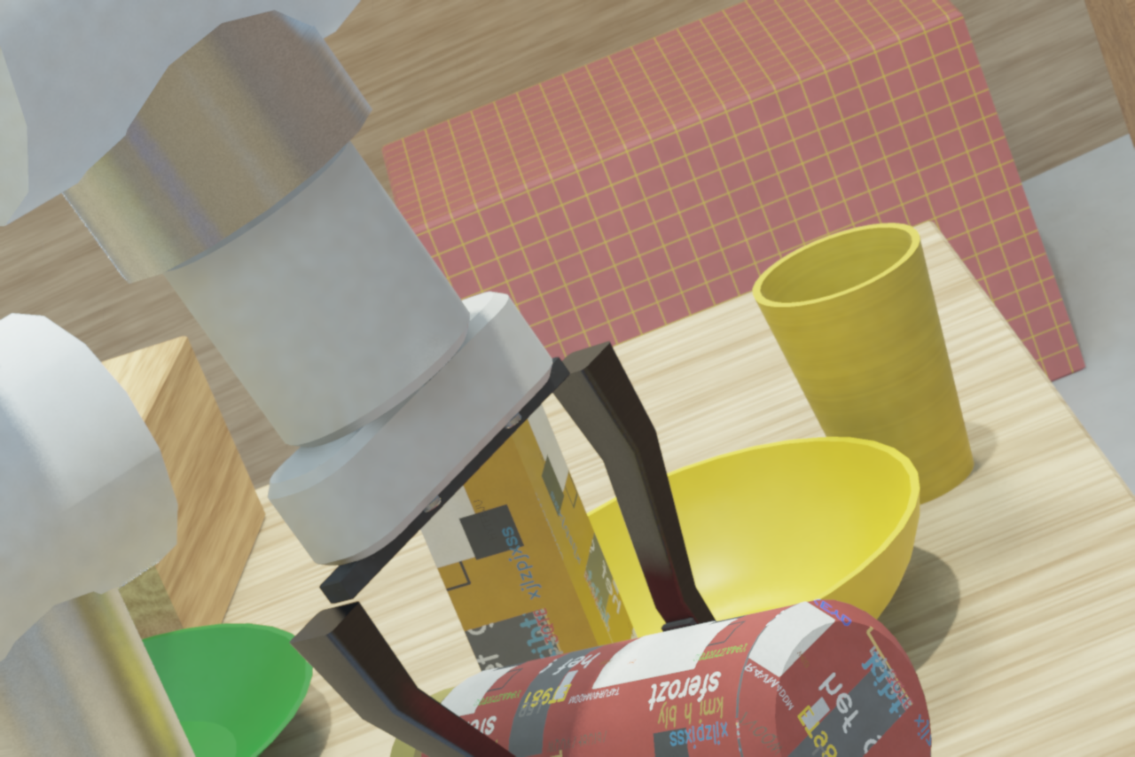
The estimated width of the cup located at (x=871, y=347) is 0.06 meters.
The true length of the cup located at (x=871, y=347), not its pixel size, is 0.11 meters.
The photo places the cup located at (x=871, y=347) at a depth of 1.37 meters.
